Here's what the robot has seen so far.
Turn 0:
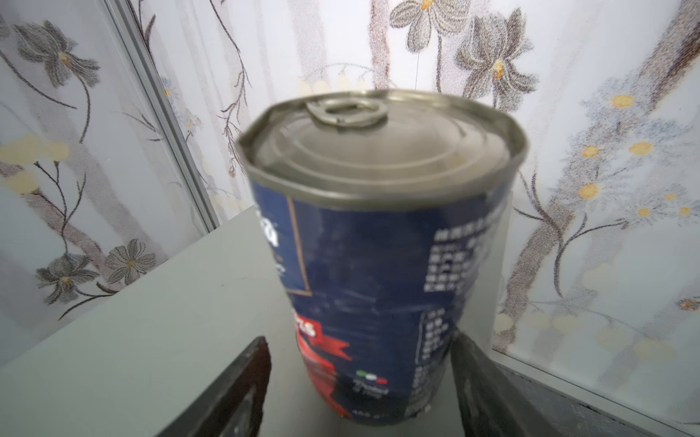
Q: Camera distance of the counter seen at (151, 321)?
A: Around 14.1 cm.
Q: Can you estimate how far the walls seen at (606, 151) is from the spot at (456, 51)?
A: Around 20.5 cm.
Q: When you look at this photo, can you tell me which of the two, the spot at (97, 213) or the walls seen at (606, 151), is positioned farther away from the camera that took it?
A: The spot at (97, 213).
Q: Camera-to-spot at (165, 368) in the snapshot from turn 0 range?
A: Around 12.1 cm.
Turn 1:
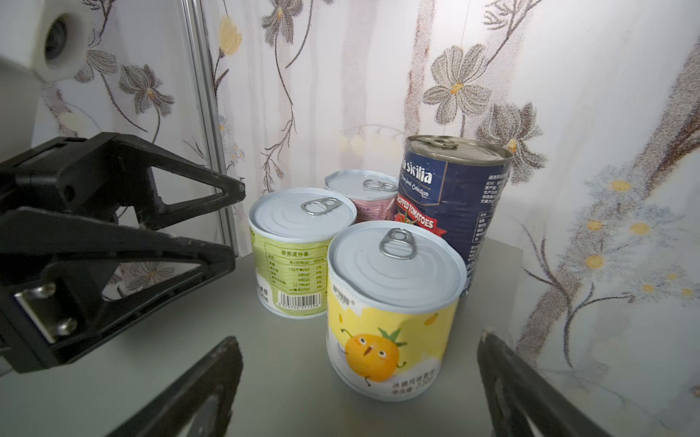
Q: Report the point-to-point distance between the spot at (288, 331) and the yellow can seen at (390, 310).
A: Around 9.0 cm.
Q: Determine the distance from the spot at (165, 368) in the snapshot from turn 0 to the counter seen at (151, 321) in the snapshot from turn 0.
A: Around 3.3 cm.
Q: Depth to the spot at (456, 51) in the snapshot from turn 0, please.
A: Around 30.2 cm.
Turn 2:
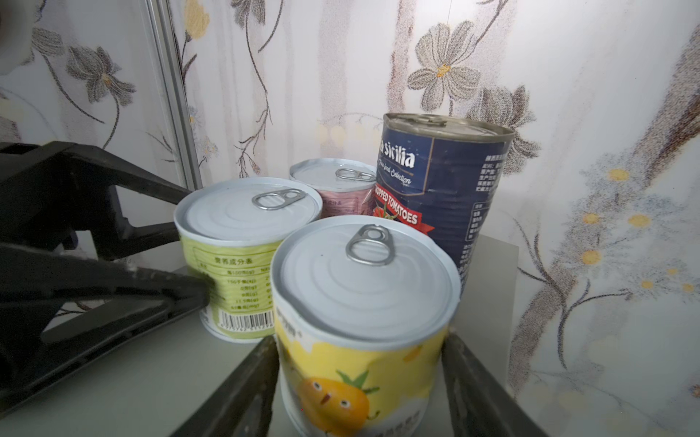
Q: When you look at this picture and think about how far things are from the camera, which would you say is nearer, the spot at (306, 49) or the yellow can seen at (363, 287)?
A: The yellow can seen at (363, 287).
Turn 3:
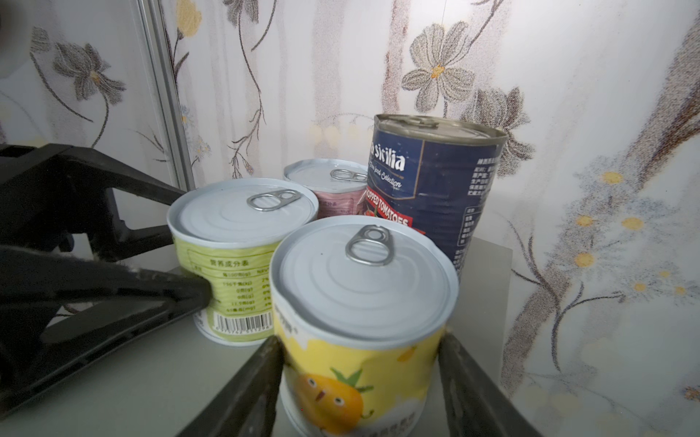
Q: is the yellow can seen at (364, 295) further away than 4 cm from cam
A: Yes.
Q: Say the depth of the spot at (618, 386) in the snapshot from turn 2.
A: Around 33.9 cm.
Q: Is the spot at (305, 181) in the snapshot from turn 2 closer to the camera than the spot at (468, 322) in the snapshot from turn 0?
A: No.
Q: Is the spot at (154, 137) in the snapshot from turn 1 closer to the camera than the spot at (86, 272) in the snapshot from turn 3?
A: No.
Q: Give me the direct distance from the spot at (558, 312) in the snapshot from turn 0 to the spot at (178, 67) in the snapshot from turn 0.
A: Around 84.4 cm.
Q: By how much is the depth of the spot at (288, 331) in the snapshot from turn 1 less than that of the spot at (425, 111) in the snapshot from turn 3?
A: 18.6 cm.
